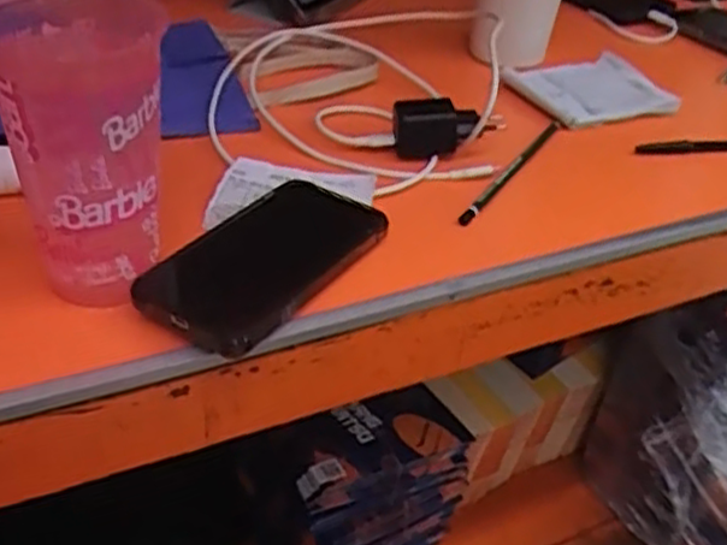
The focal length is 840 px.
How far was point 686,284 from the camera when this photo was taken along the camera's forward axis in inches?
23.09

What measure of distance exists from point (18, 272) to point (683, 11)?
756mm

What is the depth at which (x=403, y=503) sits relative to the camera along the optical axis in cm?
101.5

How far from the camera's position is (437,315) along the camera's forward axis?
1.590 ft

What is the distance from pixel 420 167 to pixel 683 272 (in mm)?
193

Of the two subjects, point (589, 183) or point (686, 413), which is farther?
point (686, 413)

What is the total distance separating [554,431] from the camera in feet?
4.03

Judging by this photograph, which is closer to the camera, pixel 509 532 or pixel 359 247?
pixel 359 247

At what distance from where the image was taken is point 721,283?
600 millimetres

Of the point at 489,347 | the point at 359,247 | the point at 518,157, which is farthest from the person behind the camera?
the point at 518,157

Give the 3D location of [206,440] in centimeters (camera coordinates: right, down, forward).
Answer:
(-8.7, 9.3, 46.0)

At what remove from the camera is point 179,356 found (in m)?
0.41

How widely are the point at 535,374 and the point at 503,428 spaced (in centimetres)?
10.6

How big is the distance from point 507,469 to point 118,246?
91.7 cm

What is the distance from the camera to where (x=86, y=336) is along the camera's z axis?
1.480 ft

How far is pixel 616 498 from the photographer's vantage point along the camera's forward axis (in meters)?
1.20

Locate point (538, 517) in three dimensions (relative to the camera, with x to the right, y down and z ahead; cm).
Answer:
(24.7, 34.7, 118.8)

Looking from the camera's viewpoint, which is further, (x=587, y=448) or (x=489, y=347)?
(x=587, y=448)

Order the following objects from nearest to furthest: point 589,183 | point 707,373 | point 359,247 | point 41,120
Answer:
1. point 41,120
2. point 359,247
3. point 589,183
4. point 707,373

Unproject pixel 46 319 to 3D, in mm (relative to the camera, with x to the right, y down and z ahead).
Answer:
(-175, 26, 458)

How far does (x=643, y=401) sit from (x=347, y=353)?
2.422ft

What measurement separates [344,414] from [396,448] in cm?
8.4

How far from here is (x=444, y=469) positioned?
1031mm
